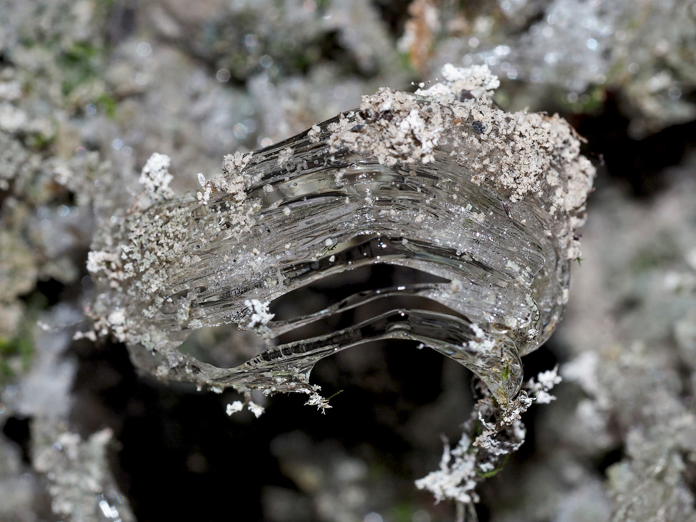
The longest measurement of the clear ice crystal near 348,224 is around 30 millimetres.
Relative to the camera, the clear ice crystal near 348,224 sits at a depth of 42 millimetres.
